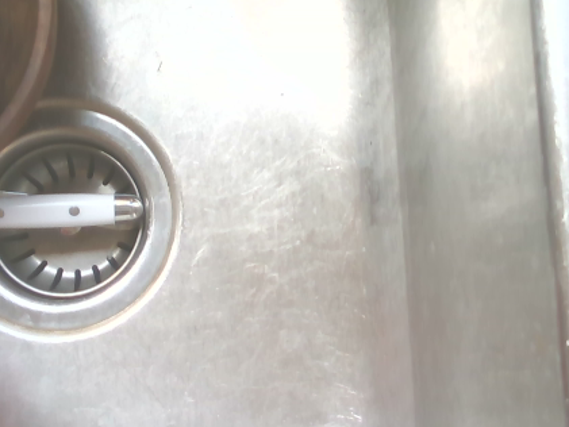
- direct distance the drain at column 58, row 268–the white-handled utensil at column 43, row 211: 1.2 inches
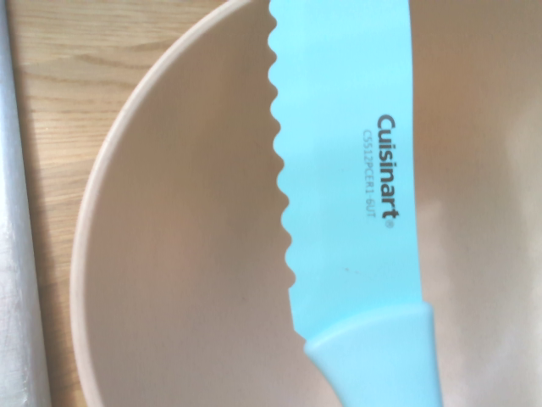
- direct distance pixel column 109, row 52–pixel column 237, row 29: 4.3 inches
